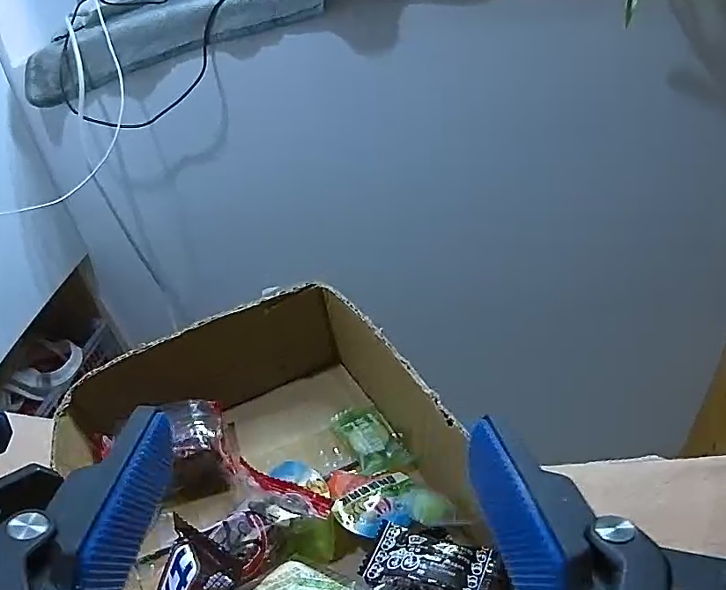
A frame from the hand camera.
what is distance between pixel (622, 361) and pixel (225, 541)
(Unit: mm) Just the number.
661

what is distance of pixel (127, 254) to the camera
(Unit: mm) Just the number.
758

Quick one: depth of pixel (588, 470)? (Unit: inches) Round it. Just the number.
10

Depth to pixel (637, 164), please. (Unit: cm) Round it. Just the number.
53

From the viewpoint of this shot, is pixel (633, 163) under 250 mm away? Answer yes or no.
No

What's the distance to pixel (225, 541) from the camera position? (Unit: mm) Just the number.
211

